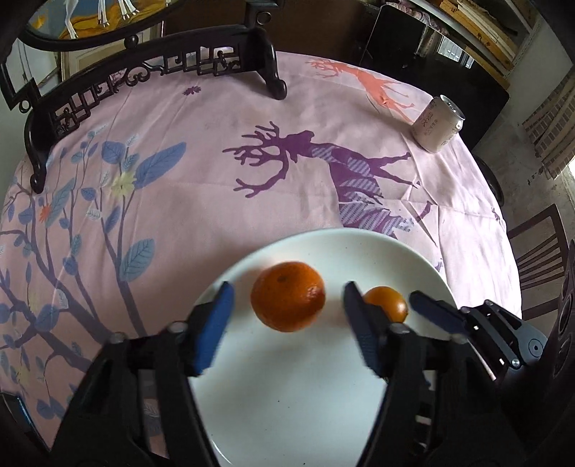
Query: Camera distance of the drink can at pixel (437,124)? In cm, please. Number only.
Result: 24.8
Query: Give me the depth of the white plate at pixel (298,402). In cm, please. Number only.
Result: 12.8
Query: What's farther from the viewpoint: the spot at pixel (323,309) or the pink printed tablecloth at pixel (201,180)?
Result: pink printed tablecloth at pixel (201,180)
